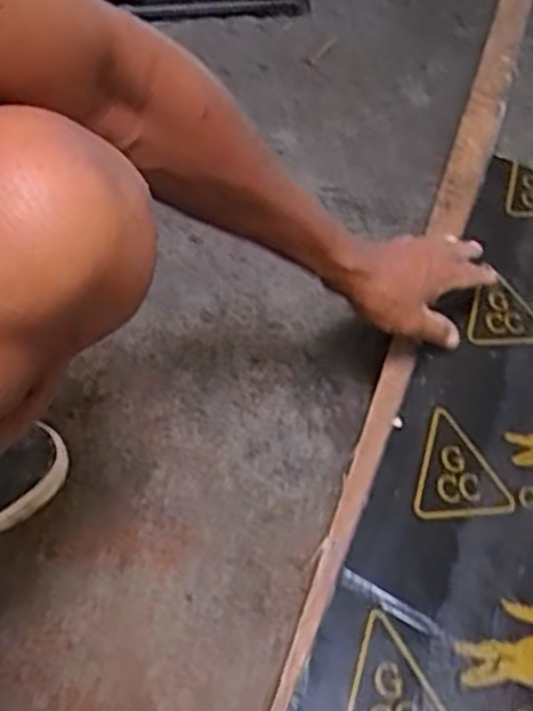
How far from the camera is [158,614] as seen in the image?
59.5 cm

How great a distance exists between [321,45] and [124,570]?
28.54 inches

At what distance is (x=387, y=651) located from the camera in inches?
21.22

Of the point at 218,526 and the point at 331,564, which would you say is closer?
the point at 331,564

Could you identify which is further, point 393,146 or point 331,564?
point 393,146

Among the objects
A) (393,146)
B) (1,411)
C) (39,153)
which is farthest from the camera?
(393,146)

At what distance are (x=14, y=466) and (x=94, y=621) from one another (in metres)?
0.130

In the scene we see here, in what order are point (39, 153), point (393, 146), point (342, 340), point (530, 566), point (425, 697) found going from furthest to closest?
point (393, 146) > point (342, 340) > point (530, 566) > point (425, 697) > point (39, 153)

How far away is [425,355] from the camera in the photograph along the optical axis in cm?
64.6

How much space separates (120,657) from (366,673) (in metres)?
0.178

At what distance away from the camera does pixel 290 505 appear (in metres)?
0.650

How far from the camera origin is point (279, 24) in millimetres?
1047

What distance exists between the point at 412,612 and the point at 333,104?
64.2 centimetres

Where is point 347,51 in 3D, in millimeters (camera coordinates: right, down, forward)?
(110, -409, 1003)

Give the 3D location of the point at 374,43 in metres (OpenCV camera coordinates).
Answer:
(0.150, -0.430, 1.026)

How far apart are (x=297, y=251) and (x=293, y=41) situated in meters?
0.596

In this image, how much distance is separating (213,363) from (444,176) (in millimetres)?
324

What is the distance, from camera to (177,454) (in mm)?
673

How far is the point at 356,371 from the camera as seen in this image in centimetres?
71.3

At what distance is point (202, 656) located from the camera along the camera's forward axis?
58.0cm

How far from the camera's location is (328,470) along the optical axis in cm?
66.4

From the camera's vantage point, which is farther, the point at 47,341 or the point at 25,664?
the point at 25,664

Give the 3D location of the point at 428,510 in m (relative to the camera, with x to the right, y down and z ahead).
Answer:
(0.121, 0.114, 0.594)
